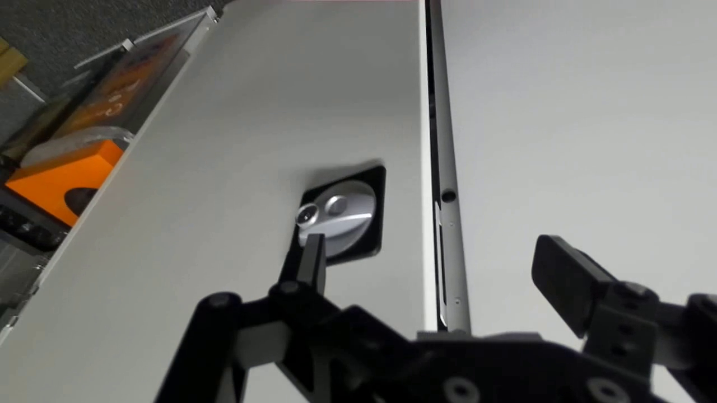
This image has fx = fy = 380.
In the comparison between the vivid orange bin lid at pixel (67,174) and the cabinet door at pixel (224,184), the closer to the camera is the cabinet door.
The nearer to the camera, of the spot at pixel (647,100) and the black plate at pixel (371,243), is the black plate at pixel (371,243).
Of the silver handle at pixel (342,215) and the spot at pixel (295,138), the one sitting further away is the spot at pixel (295,138).
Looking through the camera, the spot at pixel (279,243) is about 35cm away.
